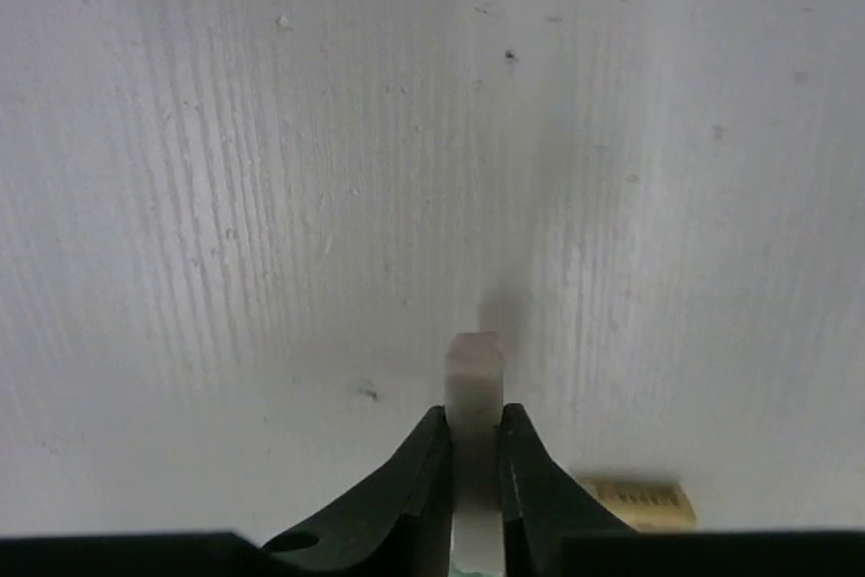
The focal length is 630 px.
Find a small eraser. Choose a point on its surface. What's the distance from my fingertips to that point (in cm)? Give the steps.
Where the fingertips would meet: at (479, 419), depth: about 14.9 cm
Small eraser: at (475, 364), depth: about 13.3 cm
Forward = object depth - fingertip depth = 13.3 - 14.9 = -1.6 cm
Right of the fingertips: about 0.0 cm
Down from the fingertips: about -1.4 cm
Straight-line distance = sqrt(forward^2 + right^2 + down^2) = sqrt((-1.6)^2 + 0.0^2 + (-1.4)^2) = 2.1 cm
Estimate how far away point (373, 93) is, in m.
0.131
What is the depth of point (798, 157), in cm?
14.0
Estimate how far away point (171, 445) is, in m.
0.167
